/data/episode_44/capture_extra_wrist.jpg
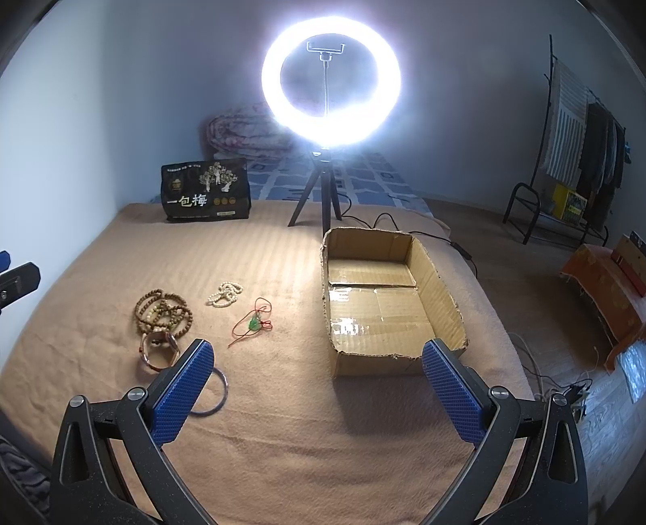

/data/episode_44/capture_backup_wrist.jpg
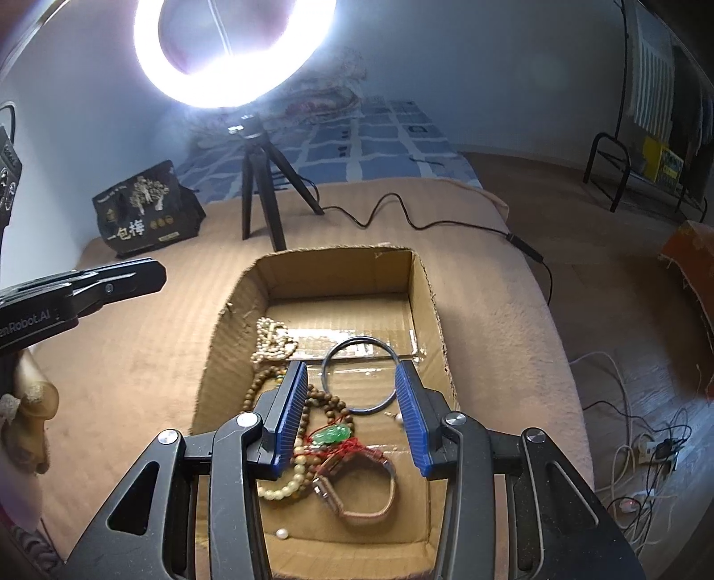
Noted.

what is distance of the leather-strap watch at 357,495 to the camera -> 6.6 inches
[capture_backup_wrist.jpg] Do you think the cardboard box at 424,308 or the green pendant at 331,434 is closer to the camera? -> the green pendant
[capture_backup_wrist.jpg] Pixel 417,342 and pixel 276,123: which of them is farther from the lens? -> pixel 276,123
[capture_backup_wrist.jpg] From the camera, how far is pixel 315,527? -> 5.9 inches
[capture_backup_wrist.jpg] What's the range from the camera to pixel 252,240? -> 15.7 inches
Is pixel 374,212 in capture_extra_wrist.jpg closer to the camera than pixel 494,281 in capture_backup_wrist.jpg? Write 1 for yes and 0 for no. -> 0
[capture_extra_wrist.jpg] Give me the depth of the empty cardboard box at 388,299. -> 15.2 inches
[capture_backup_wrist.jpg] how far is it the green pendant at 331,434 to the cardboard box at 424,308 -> 5.0 inches
